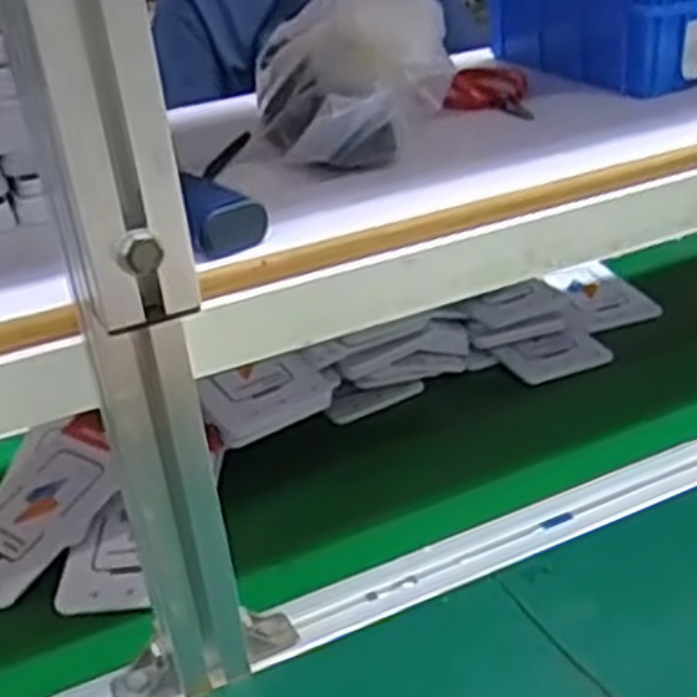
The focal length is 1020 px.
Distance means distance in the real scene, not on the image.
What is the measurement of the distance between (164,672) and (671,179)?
1.379 ft

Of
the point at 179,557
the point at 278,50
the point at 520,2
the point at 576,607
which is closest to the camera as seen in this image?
the point at 179,557

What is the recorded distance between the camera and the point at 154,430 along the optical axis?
1.574ft

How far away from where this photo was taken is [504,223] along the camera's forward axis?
0.57 metres

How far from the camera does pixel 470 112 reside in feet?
2.34

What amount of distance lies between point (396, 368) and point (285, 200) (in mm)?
208

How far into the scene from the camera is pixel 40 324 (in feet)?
1.59

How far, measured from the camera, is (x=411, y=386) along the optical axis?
841 millimetres

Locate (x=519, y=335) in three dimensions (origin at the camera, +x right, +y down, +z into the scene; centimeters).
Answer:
(15.1, -1.1, 89.7)

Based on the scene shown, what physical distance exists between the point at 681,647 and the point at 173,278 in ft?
1.19

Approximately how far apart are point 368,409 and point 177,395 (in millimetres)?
360

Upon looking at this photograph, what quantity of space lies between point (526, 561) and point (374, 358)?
0.24 meters

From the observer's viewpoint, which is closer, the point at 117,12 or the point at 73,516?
the point at 117,12

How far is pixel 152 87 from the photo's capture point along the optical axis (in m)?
0.38

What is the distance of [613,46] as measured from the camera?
0.72 meters

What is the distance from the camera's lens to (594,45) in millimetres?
733

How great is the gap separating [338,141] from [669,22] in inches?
10.61

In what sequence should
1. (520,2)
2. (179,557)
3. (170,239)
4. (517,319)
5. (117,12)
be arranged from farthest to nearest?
1. (517,319)
2. (520,2)
3. (179,557)
4. (170,239)
5. (117,12)

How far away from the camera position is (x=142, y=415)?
1.553ft

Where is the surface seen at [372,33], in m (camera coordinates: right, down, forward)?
(0.015, -0.182, 0.604)

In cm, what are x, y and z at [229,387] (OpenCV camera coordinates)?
(-8.8, 3.0, 76.4)

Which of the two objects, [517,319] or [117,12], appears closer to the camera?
[117,12]

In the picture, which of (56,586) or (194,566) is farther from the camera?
(56,586)
